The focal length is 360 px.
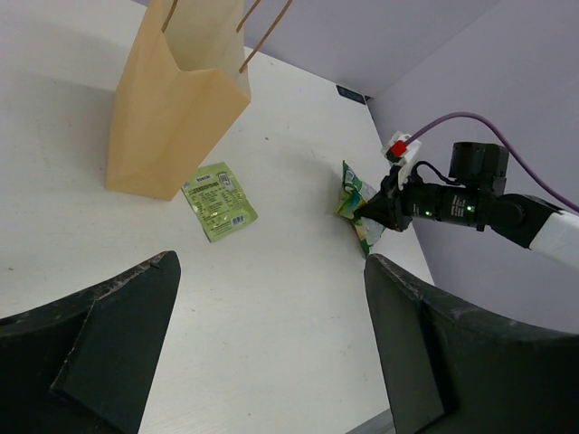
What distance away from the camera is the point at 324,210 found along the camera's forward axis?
0.653m

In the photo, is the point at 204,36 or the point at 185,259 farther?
the point at 185,259

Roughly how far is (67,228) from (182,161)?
14.1 centimetres

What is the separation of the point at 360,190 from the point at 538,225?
0.976ft

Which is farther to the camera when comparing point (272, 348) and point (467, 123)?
point (467, 123)

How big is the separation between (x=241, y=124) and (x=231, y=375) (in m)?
0.396

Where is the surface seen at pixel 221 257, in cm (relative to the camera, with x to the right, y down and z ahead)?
(-8.3, 4.9, 47.9)

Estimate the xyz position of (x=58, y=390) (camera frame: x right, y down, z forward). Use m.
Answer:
(-0.047, 0.035, 0.073)

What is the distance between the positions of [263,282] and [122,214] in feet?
0.682

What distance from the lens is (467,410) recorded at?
0.068 metres

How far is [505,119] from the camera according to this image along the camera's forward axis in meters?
0.749

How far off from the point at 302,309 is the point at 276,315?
0.165 ft

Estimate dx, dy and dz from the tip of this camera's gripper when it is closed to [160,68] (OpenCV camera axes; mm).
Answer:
(-98, -146, 149)

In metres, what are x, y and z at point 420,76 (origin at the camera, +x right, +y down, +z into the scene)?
(0.347, -0.364, 0.891)

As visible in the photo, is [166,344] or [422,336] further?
[166,344]

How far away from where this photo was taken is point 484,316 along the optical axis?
8.0 cm

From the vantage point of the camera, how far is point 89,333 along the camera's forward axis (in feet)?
0.276

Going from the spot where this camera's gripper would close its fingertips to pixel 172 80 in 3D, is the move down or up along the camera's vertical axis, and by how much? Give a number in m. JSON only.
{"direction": "up", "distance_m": 0.130}

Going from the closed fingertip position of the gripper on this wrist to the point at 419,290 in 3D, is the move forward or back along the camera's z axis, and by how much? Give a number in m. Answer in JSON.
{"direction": "back", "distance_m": 0.051}

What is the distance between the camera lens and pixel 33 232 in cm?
35.5

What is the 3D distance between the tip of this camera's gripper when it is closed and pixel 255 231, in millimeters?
386

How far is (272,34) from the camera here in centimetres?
70.5

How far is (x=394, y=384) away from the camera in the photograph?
0.358ft

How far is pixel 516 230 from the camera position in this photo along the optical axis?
45.3cm

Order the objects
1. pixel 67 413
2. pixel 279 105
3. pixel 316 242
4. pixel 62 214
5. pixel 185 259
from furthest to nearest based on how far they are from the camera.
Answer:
pixel 279 105 → pixel 316 242 → pixel 185 259 → pixel 62 214 → pixel 67 413

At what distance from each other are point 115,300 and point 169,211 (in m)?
0.378

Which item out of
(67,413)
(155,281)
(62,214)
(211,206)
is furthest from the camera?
(211,206)
